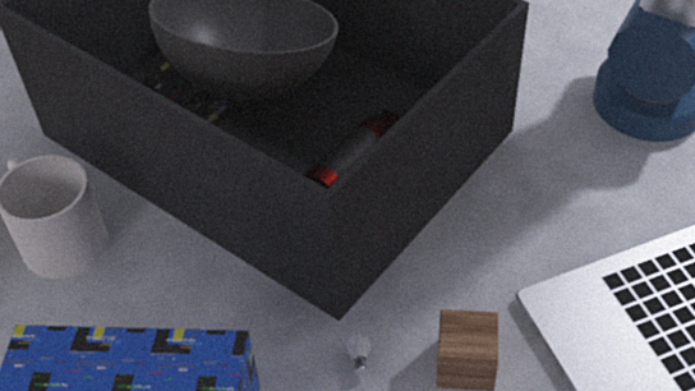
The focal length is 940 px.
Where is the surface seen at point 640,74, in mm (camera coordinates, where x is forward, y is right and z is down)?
(930, 296, -122)

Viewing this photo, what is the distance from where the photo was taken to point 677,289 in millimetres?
839

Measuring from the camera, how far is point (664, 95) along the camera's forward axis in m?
0.932

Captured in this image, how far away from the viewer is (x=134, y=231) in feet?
3.039

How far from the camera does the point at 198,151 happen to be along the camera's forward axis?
81.0cm

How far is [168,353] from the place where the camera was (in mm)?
592

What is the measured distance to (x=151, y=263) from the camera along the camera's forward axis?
900mm

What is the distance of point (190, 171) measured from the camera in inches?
33.29

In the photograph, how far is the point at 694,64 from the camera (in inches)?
35.00

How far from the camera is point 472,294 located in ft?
2.823

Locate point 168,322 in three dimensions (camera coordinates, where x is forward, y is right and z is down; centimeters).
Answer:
(85.5, -16.1, 11.4)

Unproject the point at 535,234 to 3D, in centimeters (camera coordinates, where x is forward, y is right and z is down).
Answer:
(90.3, 18.3, 3.8)
